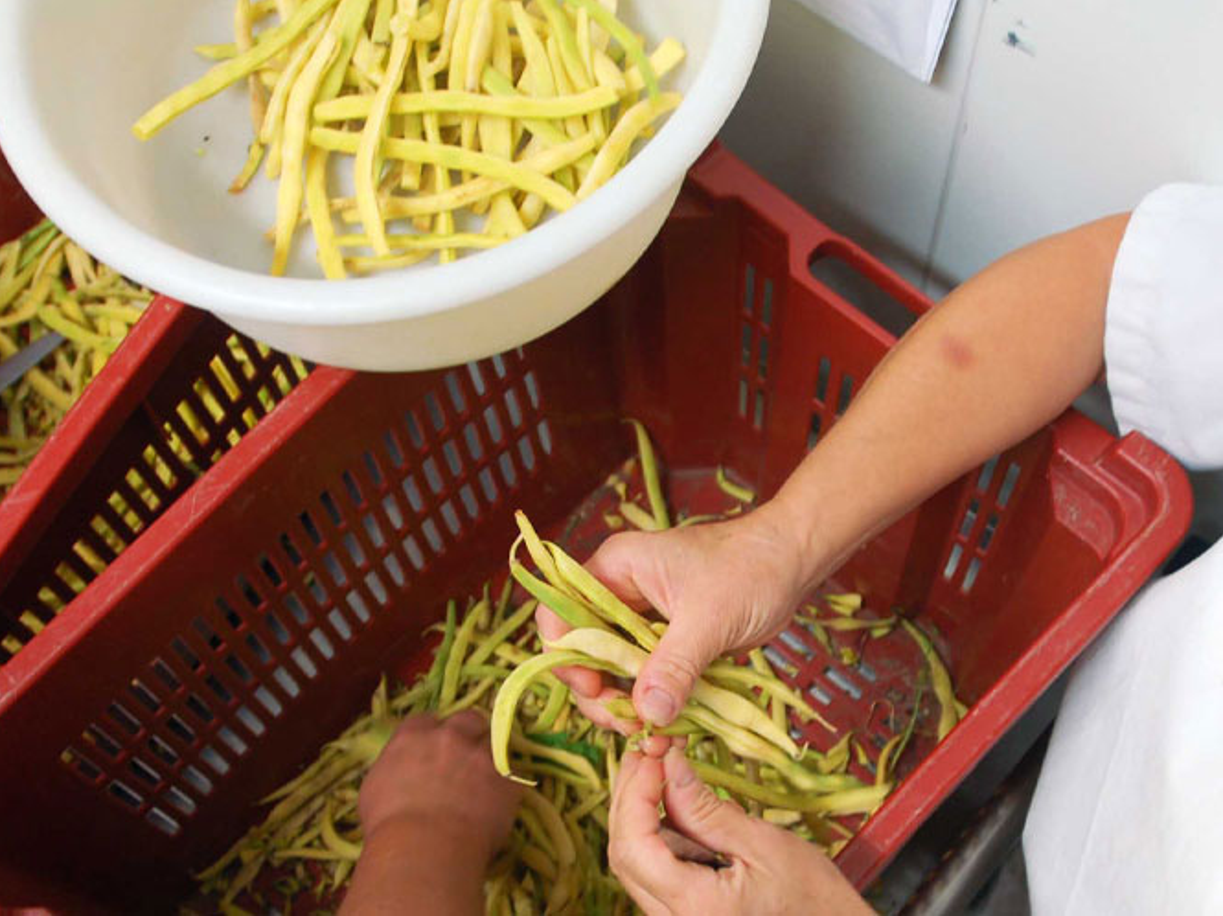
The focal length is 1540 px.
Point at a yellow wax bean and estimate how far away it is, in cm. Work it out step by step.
Position in the image: (473, 105)
Endpoints: (315, 109), (615, 98)
Size in pixels = sqrt((615 - 315)^2 + (109 - 98)^2) = 300 px
Physical size ≈ 13.0 cm
Depth = focal length * physical size / size in pixels = 1540 * 13.0 / 300 = 66.7 cm
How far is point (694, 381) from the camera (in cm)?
88.5
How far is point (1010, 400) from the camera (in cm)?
66.3
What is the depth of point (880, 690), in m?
0.878
